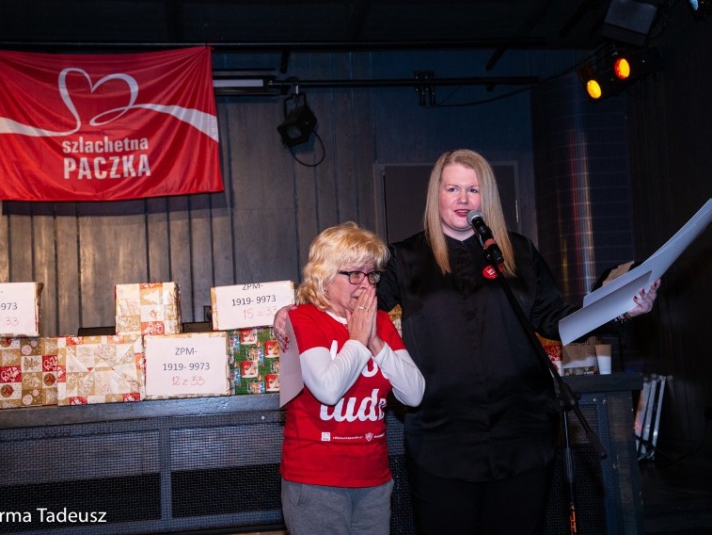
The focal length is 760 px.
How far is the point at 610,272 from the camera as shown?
14.7ft

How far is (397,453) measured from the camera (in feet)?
9.54

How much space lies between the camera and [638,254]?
6.24 m

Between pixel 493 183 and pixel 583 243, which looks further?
pixel 583 243

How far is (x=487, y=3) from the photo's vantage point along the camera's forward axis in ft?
19.6

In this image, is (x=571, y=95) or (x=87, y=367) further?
(x=571, y=95)

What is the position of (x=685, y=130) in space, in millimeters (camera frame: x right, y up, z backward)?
(2399, 998, -5578)

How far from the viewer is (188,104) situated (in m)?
5.70

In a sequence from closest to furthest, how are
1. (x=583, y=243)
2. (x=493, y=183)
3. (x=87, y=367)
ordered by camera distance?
(x=493, y=183), (x=87, y=367), (x=583, y=243)

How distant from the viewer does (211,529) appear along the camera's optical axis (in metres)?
2.83

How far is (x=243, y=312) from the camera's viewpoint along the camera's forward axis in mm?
2985

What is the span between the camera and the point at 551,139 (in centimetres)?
642

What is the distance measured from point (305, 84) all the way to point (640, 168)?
283 cm

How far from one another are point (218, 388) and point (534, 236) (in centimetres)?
444

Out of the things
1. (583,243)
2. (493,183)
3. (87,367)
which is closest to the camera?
(493,183)

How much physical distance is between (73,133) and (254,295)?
3277mm

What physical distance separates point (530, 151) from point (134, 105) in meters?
3.44

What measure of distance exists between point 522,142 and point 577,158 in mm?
703

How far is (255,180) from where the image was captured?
653 cm

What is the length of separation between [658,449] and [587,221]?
1.83m

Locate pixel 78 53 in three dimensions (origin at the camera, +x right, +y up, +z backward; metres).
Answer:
(-2.26, 1.74, -6.19)

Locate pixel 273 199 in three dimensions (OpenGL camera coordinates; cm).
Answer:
(-71, 58, -653)

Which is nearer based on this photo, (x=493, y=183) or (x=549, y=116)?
(x=493, y=183)
